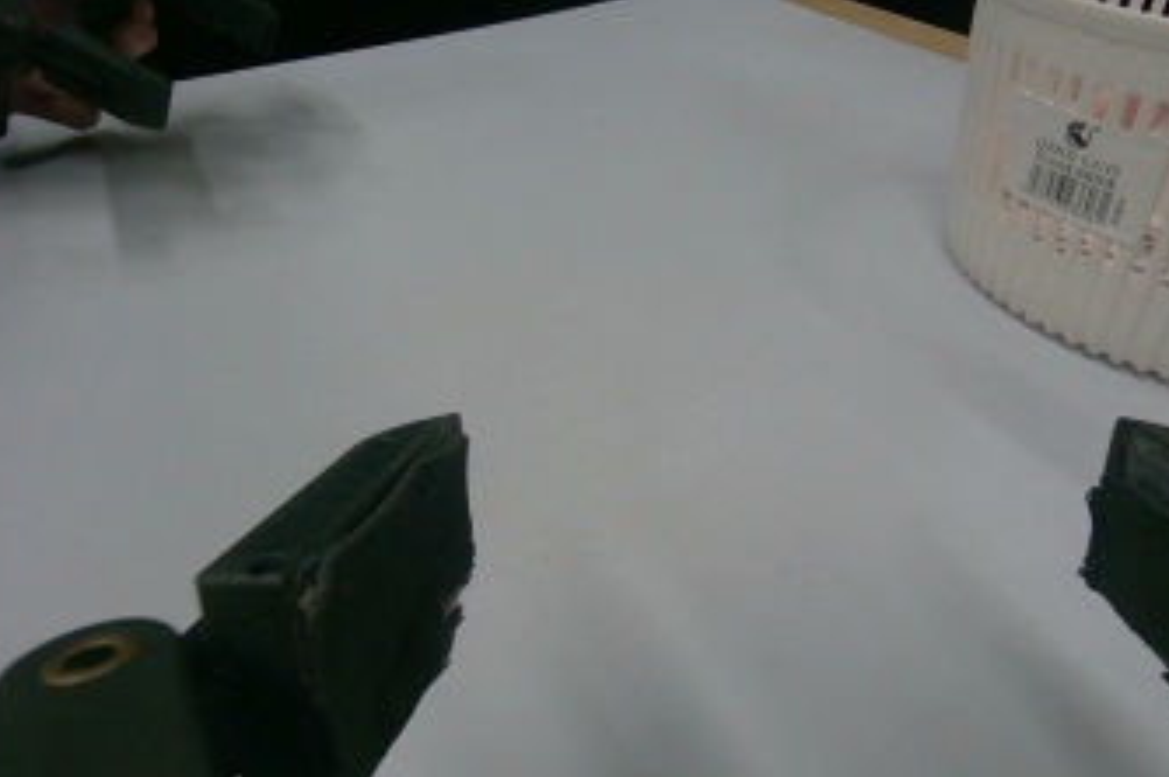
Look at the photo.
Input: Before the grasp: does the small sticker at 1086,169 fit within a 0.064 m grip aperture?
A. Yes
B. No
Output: A.
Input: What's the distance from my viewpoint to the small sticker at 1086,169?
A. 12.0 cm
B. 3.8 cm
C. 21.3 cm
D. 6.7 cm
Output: C.
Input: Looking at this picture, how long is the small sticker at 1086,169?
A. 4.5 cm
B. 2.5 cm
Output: A.
